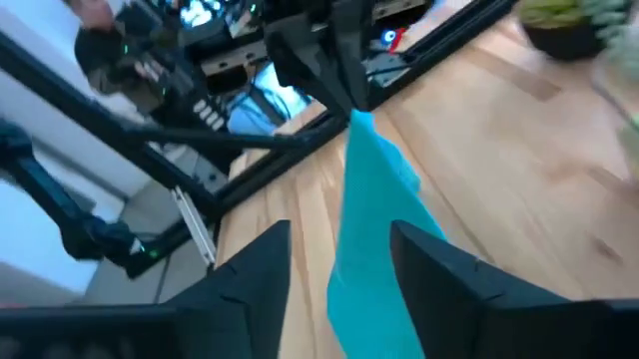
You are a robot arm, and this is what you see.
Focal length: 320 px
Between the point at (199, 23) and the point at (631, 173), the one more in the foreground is the point at (199, 23).
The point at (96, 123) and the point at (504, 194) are 57 centimetres apart.
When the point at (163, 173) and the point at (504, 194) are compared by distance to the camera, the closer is the point at (504, 194).
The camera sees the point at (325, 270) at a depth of 39 centimetres.
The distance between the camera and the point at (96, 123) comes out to 50 centimetres.
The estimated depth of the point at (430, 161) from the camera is 40 centimetres.
